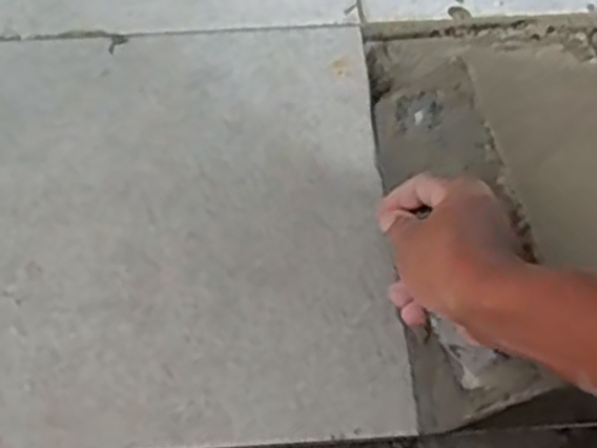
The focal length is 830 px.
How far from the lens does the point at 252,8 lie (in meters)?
0.804

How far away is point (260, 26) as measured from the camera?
0.788 m

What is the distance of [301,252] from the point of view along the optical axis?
64.3 centimetres

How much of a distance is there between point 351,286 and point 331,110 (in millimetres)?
176

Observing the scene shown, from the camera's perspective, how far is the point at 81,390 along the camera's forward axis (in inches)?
23.00

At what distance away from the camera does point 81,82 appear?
0.745 meters

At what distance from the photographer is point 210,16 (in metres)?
0.793

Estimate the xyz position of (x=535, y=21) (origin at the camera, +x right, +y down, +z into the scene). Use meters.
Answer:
(0.233, -0.198, 0.801)

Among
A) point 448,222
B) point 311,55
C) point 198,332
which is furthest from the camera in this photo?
point 311,55

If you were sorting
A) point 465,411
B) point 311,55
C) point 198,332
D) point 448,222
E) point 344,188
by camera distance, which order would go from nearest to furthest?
point 448,222, point 465,411, point 198,332, point 344,188, point 311,55

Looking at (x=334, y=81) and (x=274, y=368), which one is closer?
(x=274, y=368)

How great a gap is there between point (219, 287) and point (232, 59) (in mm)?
241

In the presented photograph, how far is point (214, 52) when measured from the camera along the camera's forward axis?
76.7 centimetres

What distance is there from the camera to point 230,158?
2.287ft

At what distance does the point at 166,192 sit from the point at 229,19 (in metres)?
0.211

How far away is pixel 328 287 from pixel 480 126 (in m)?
0.170

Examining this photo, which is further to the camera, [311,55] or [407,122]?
[311,55]

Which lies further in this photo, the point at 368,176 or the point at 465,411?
the point at 368,176

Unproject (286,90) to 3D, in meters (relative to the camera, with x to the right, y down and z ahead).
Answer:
(-0.011, -0.119, 0.736)

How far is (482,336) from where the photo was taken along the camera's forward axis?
0.468 meters

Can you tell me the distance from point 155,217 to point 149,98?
12.9 cm

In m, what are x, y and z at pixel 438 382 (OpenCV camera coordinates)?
(0.094, 0.106, 0.563)

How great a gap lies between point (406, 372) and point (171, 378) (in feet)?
0.539
